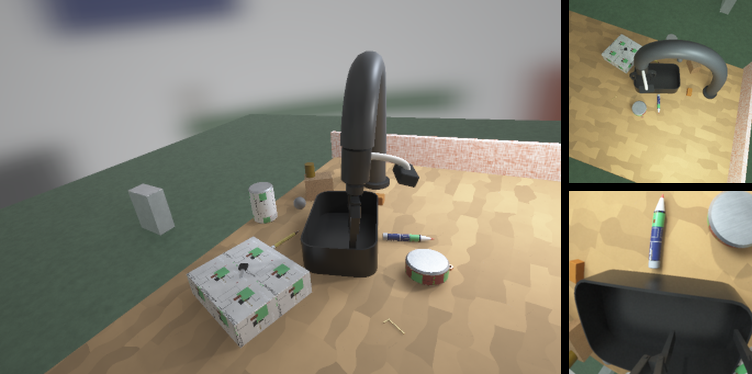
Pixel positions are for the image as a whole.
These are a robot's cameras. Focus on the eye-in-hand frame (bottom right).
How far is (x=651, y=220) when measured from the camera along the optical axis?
0.645 ft

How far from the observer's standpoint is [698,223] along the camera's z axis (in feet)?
0.577

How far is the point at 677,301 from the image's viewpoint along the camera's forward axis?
21.6 cm

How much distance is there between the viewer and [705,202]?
0.164m

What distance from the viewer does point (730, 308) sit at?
19.0 centimetres

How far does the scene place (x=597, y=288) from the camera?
24.8 centimetres

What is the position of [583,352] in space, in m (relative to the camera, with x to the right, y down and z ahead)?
(-0.223, 0.176, 0.279)

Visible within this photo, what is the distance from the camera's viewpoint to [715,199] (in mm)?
131

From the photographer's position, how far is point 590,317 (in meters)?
0.228

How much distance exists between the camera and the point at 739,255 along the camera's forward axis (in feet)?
0.551

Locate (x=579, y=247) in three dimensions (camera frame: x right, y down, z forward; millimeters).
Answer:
(-193, -79, 259)

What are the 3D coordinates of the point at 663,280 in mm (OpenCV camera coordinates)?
(5, -3, 179)
